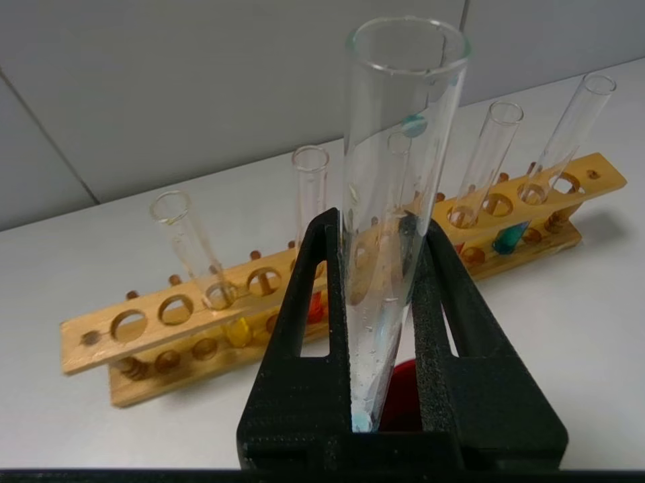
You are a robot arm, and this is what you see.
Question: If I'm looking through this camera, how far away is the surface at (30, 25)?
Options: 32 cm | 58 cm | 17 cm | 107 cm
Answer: 32 cm

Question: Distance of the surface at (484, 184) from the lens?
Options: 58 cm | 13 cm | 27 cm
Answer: 27 cm

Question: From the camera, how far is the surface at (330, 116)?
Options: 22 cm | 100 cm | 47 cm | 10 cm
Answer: 47 cm

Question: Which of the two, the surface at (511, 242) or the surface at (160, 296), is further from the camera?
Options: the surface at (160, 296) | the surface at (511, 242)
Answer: the surface at (511, 242)

